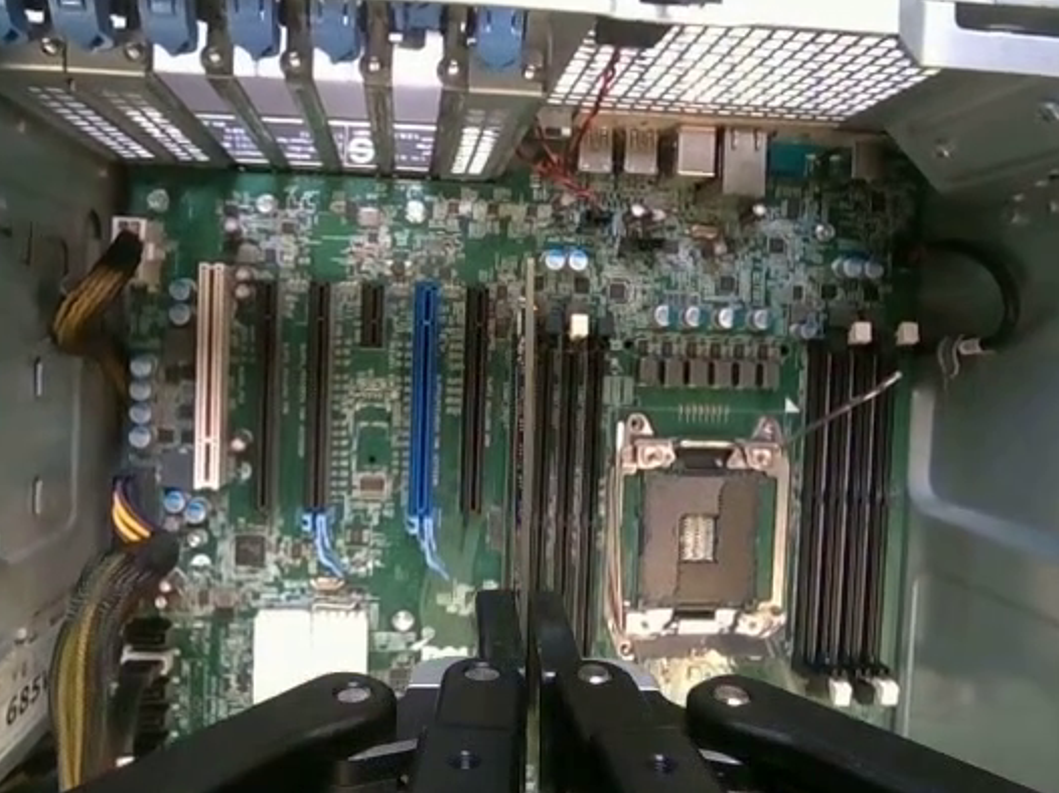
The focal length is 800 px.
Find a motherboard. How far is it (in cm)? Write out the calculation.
Pixel: (417, 395)
Endpoints: (128, 444), (905, 426)
Size in the image = sqrt((905 - 128)^2 + (444 - 426)^2) = 777 px
True size ≈ 31.7 cm
Depth = focal length * true size / size in the image = 800 * 31.7 / 777 = 32.6 cm
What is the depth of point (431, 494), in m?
0.320
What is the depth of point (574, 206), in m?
0.320
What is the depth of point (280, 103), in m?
0.226
